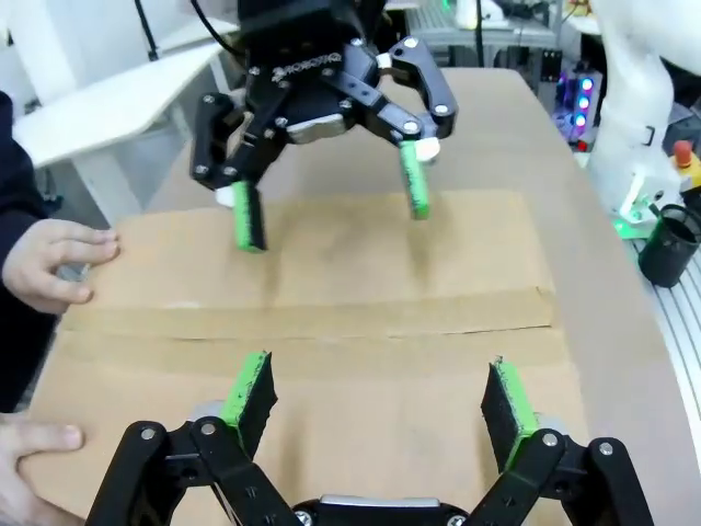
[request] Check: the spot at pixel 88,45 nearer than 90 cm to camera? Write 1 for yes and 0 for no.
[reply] 0
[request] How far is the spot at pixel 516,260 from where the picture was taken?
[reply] around 23.3 cm
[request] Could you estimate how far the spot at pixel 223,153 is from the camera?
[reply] around 23.1 cm
